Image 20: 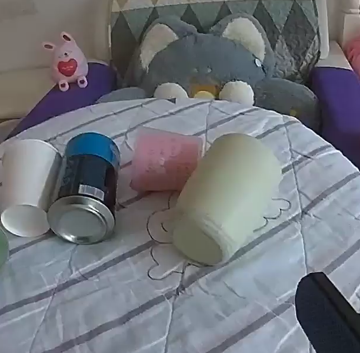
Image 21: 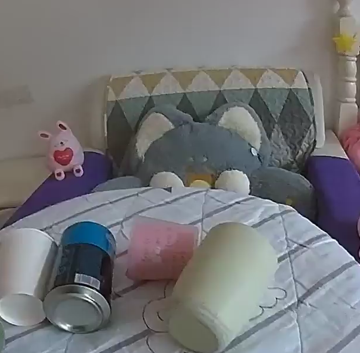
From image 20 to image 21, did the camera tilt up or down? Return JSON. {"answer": "up"}
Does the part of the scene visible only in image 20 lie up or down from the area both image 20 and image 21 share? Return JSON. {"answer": "down"}
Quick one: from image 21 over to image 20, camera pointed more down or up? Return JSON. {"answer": "down"}
